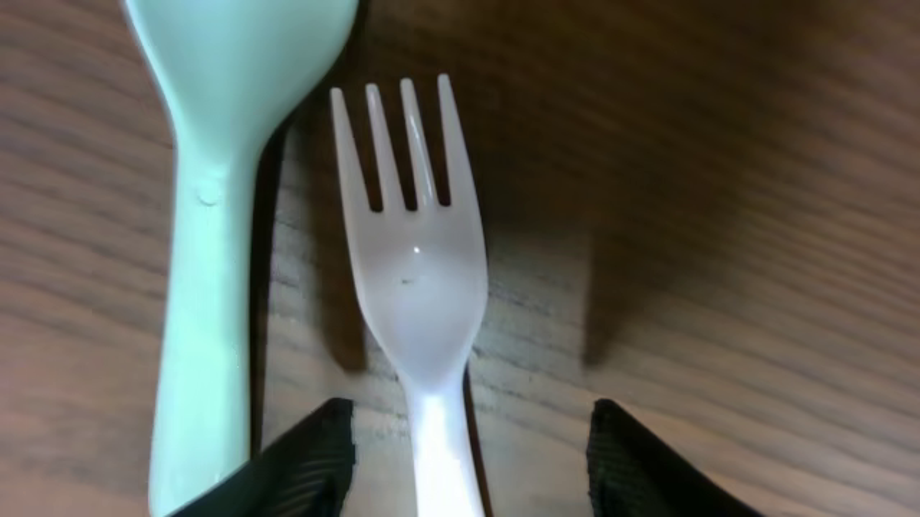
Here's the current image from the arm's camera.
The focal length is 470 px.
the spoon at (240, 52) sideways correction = 3.1 centimeters to the left
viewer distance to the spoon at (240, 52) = 6.8 centimeters
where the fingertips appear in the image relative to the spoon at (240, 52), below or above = below
